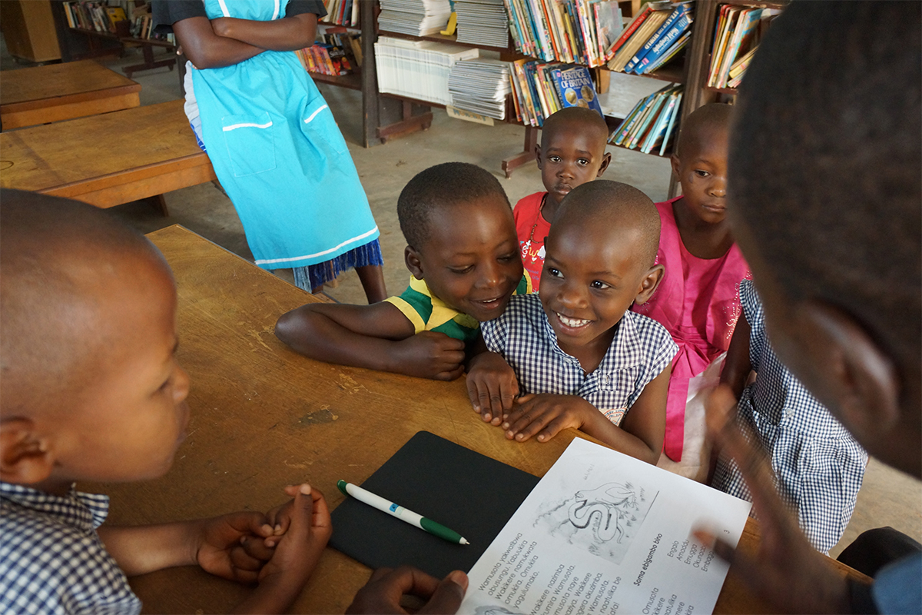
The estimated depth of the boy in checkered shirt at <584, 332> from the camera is 50 in.
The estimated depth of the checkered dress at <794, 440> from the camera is 53 in.
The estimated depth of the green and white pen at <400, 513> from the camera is 37 in.
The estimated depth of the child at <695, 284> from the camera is 65 in.
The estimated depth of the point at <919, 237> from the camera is 25 in.
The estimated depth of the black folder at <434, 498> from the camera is 39 in.
